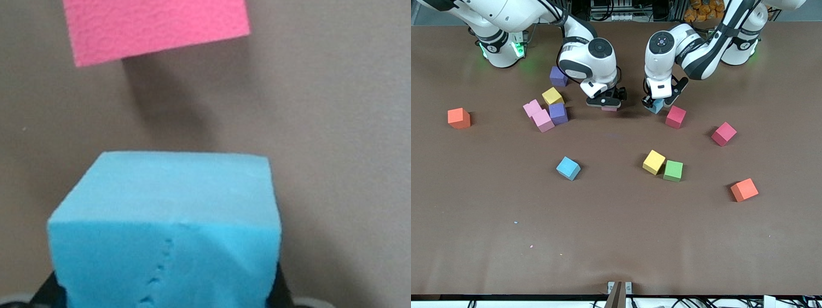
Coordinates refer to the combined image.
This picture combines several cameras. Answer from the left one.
Please give distance of the spot at <100, 78> from the blue block near <162, 280>. (in inches) Answer: 4.7 inches
Please give distance of the spot at <364, 36> from the spot at <25, 273>. (in inches) Answer: 7.9 inches
Please give distance of the spot at <136, 272> from the spot at <109, 161>. (in inches) Answer: 1.9 inches
Please give distance of the spot at <178, 214> from the spot at <50, 236>. (in inches) Answer: 1.3 inches
I need to know which is nearer the camera, the spot at <178, 214> or the spot at <364, 36>. Answer: The spot at <178, 214>
Can you tell me whether the blue block near <162, 280> or the spot at <25, 273> is closer to the camera? Answer: The blue block near <162, 280>
Is the spot at <109, 161> more in the foreground than the spot at <136, 272>? Yes or no? Answer: No
